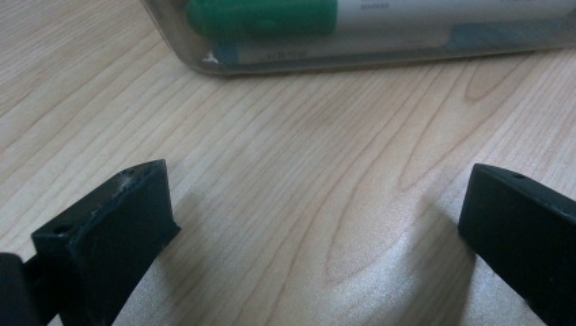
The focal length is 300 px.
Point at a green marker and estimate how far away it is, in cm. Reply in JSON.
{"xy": [264, 15], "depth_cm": 9.5}
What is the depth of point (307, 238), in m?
0.098
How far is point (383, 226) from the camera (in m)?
0.099
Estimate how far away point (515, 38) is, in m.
0.119
